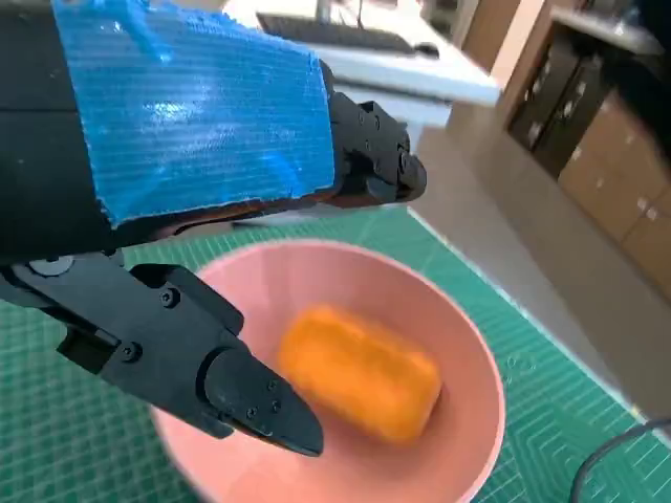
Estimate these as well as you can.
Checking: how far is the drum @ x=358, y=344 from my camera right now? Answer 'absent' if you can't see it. absent
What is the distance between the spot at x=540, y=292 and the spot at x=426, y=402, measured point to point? ~70.6 inches
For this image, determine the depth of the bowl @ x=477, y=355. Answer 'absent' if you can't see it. ~10.4 inches
